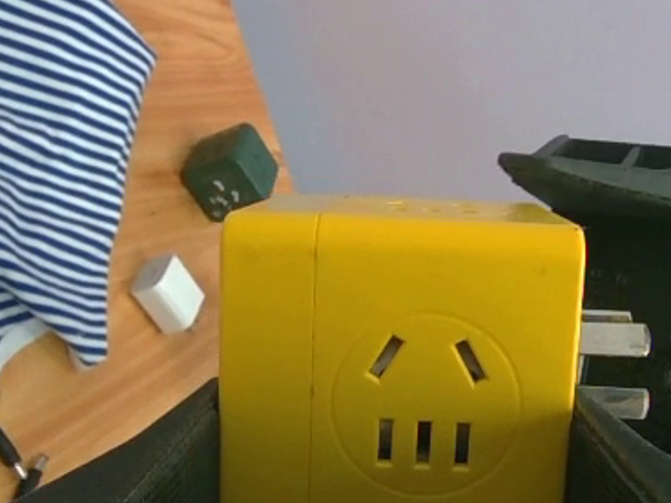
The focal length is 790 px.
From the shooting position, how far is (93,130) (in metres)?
0.520

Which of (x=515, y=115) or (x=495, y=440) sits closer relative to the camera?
(x=495, y=440)

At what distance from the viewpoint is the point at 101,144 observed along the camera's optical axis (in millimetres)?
526

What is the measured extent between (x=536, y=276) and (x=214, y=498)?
0.189ft

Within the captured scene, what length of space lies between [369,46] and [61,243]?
471 mm

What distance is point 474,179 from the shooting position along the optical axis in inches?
33.41

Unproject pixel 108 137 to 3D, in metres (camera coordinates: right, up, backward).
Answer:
(-0.147, 0.074, -0.530)

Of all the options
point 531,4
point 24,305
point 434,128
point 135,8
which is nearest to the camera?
point 24,305

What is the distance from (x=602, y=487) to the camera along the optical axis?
9.5cm

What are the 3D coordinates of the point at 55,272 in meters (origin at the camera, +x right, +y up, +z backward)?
(-0.167, -0.013, -0.486)

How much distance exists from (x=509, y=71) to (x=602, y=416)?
0.756 m

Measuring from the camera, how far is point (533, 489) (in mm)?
119

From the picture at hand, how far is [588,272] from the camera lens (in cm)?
23.2

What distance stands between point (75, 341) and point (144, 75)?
19.5 centimetres

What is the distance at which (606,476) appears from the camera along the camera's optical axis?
93 mm

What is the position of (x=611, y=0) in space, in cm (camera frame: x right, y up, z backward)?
(27.5, 24.9, -76.9)

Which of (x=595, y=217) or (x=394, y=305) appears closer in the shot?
(x=394, y=305)

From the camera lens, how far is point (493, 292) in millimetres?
117

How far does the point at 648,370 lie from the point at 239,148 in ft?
1.564

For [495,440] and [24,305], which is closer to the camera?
[495,440]

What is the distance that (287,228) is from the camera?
0.117 meters

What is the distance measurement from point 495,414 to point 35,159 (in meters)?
0.429

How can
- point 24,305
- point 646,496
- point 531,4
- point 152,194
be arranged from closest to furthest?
point 646,496, point 24,305, point 152,194, point 531,4
